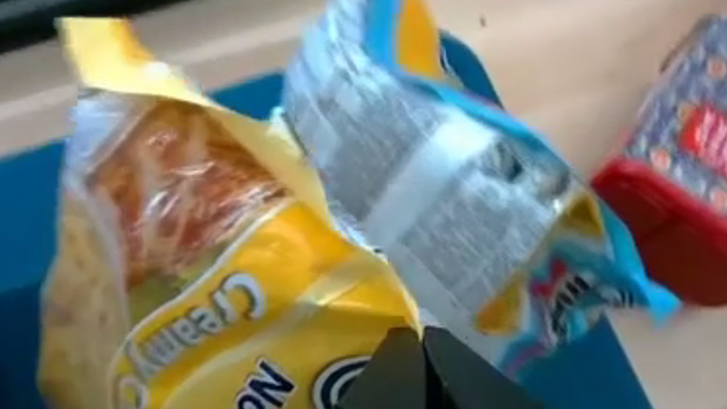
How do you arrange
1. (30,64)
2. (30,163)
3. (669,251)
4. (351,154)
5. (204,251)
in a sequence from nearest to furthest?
1. (204,251)
2. (351,154)
3. (30,163)
4. (669,251)
5. (30,64)

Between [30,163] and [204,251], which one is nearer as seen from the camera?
[204,251]

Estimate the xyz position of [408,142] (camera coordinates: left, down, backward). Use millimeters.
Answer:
(-9, -13, -133)

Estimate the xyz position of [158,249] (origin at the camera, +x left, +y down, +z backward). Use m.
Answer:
(0.038, 0.008, -0.117)

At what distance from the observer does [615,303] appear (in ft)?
0.448

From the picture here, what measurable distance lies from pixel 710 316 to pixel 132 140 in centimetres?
21.3

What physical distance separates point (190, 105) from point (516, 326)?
0.083m

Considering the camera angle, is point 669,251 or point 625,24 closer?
point 669,251

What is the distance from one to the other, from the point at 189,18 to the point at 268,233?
188 millimetres

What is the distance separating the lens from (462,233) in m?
0.130

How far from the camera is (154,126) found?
121 mm

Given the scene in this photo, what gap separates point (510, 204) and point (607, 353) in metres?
0.065

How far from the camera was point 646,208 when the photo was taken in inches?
7.99

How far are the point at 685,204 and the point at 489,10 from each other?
126mm

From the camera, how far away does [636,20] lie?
27.9 centimetres

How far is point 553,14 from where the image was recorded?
0.278 m

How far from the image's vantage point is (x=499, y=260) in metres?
0.129

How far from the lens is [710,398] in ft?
0.723

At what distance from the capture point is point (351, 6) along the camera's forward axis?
0.478 feet

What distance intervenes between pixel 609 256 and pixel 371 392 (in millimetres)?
73

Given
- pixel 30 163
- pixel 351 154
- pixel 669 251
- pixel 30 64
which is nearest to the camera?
pixel 351 154

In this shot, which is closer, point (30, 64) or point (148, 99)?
point (148, 99)

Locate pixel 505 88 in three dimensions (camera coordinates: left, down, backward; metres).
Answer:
(-0.059, -0.048, -0.264)
